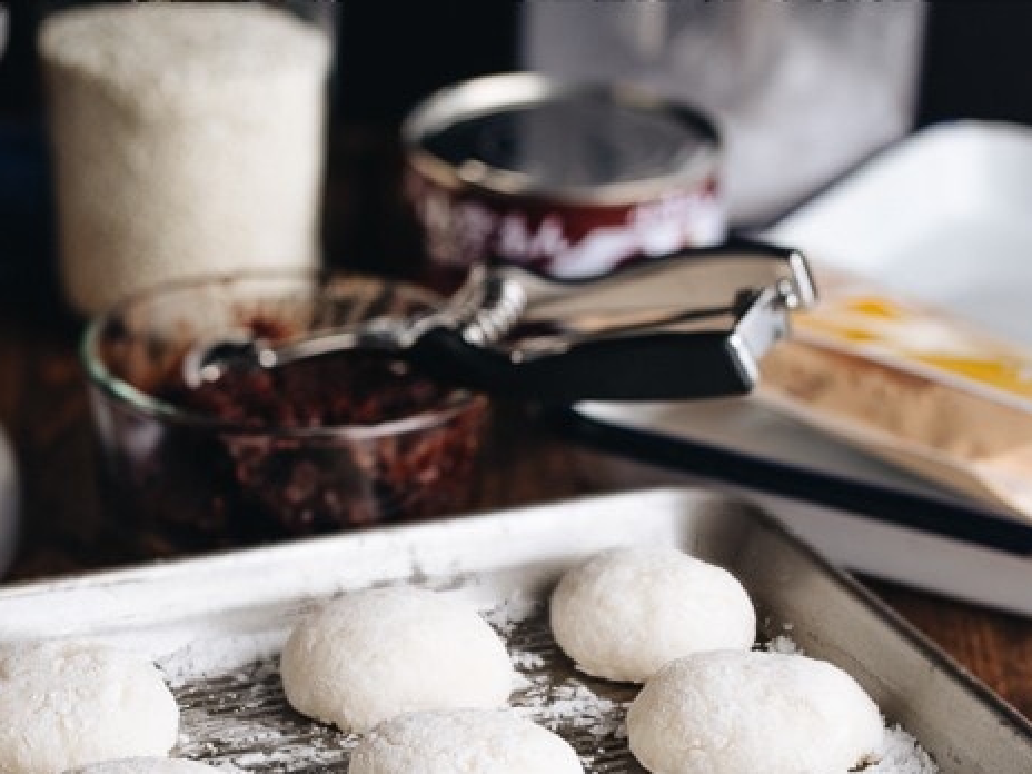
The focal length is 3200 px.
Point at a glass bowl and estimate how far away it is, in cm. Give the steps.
Location: (270, 414)
Opposite edges: (92, 401), (483, 437)
Size in pixels = sqrt((483 - 92)^2 + (437 - 401)^2) = 393 px
True size: about 11.7 cm
Depth = focal length * true size / size in pixels = 3200 * 11.7 / 393 = 95.3 cm
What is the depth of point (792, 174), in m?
1.184
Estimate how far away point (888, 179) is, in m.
1.151
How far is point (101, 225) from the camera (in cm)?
108.9
